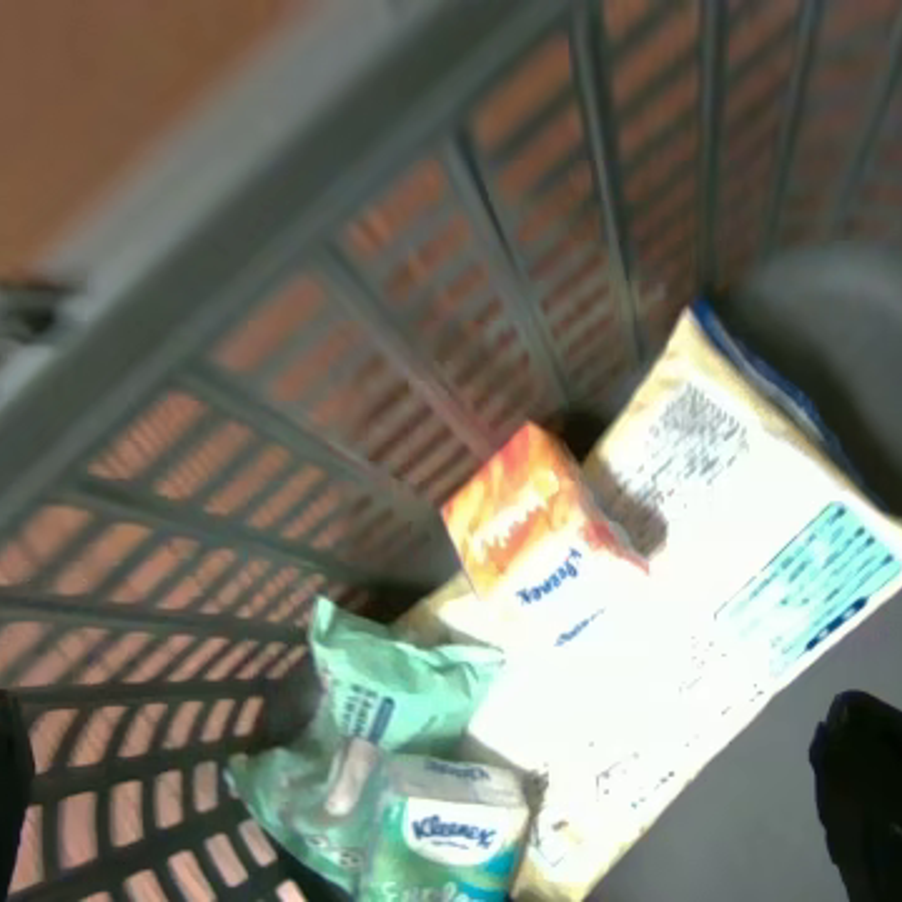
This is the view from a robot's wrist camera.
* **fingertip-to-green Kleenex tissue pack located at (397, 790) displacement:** 0.6 centimetres left, then 17.3 centimetres down, then 14.4 centimetres forward
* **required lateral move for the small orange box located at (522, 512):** right
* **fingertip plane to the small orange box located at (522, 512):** 18.3 centimetres
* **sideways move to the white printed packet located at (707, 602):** 10.4 centimetres right
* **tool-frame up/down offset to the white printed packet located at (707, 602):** 10.3 centimetres down
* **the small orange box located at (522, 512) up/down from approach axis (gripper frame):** 7.6 centimetres down
